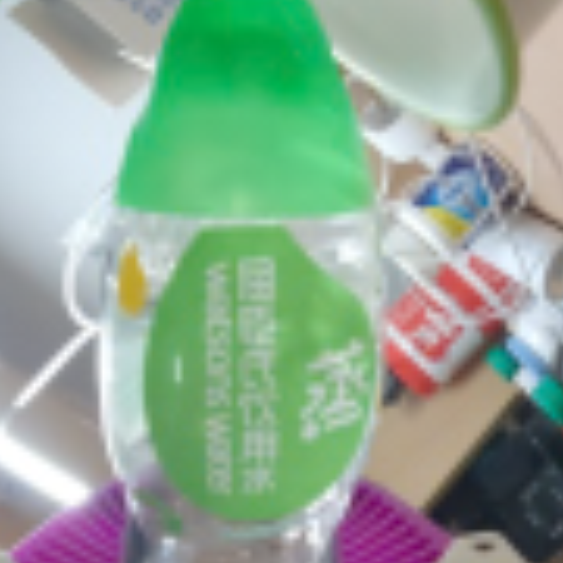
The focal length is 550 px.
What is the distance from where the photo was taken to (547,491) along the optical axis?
1.849 ft

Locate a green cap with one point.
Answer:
(234, 103)

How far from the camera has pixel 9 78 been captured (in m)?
0.508

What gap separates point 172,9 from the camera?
0.301 meters

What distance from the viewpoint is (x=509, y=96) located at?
85mm

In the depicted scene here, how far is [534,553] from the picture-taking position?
1.819 feet

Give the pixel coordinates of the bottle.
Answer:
[240,403]

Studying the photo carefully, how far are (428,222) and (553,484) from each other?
1.319ft

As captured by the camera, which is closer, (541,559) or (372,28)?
(372,28)

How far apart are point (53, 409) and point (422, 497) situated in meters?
0.393

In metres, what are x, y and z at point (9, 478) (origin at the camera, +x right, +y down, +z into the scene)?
(-0.194, 0.147, 0.345)

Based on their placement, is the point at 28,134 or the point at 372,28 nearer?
the point at 372,28

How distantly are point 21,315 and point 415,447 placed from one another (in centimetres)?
48.3

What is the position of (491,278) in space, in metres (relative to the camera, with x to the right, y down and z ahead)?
(0.202, -0.001, 0.499)

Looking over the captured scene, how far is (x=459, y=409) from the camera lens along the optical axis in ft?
1.797

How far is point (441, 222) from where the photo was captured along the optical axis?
1.253 feet

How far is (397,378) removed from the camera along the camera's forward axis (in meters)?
0.548

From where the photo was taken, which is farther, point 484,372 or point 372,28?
point 484,372

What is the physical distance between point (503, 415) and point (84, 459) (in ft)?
1.392
